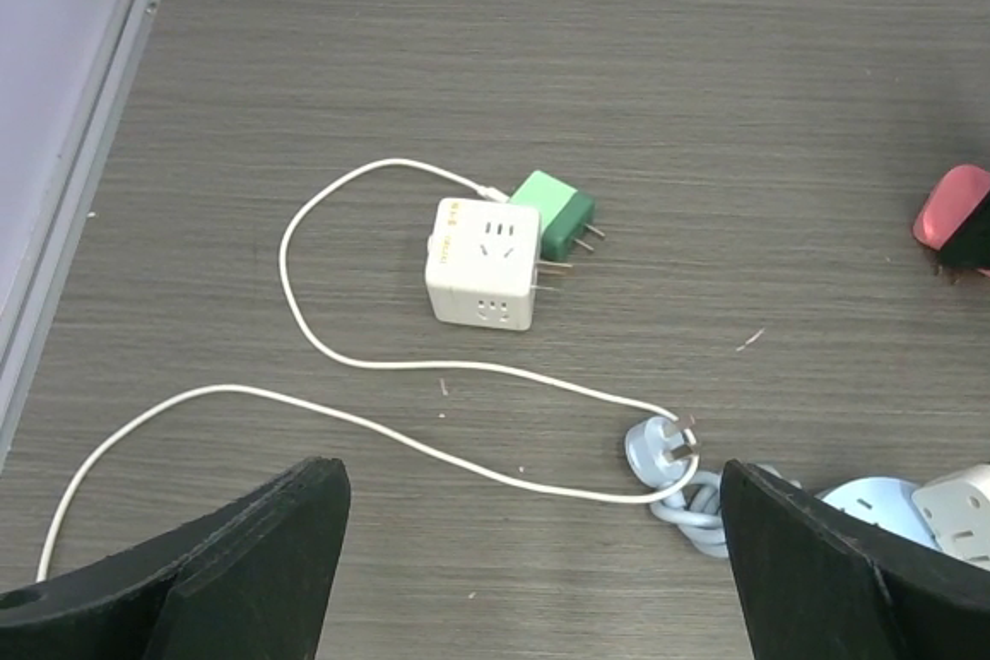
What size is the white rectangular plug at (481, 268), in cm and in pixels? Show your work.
Real span ≈ 7.0 cm
Edges: (475, 326), (488, 202)
Span in pixels = √((488 − 475)² + (326 − 202)²) = 125 px
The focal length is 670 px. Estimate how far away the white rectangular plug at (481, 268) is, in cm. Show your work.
Depth = focal length × real span / span in pixels = 670 × 7.0 / 125 = 37.5 cm
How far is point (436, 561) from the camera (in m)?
0.358
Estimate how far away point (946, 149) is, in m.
0.461
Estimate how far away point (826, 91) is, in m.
0.477
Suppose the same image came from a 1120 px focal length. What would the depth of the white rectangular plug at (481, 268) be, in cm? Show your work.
Depth = focal length × real span / span in pixels = 1120 × 7.0 / 125 = 62.7 cm
